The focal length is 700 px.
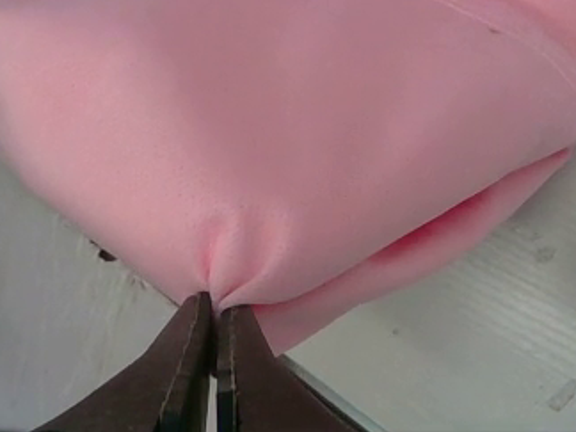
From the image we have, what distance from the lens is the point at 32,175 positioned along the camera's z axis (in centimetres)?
17.8

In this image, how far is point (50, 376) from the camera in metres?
0.41

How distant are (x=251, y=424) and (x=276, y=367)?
0.072 feet

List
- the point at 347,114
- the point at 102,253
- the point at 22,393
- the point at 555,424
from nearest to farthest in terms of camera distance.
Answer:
the point at 347,114 < the point at 555,424 < the point at 102,253 < the point at 22,393

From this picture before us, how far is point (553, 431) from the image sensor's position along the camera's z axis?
0.863 ft

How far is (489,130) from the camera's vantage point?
20.3cm

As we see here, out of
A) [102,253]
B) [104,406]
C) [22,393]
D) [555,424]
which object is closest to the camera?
[104,406]

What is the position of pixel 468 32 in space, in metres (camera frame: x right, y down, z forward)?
(0.056, -0.057, 0.222)

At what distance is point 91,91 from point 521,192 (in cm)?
14.1

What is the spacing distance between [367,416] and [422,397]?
2.8 cm

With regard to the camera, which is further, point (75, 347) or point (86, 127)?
point (75, 347)

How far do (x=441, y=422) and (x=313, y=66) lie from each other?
0.541ft

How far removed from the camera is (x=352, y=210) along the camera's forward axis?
16.4cm

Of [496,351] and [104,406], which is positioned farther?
[496,351]

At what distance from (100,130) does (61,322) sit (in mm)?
265

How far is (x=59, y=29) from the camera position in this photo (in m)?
0.18

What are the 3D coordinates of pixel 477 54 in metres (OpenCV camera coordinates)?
(0.057, -0.049, 0.216)

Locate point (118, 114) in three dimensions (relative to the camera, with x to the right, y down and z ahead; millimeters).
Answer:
(-41, -24, 167)

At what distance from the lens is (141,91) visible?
169mm

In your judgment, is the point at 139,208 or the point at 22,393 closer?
the point at 139,208

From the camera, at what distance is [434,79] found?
7.96 inches

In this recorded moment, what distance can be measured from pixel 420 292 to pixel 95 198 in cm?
16.2

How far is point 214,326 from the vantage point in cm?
12.8
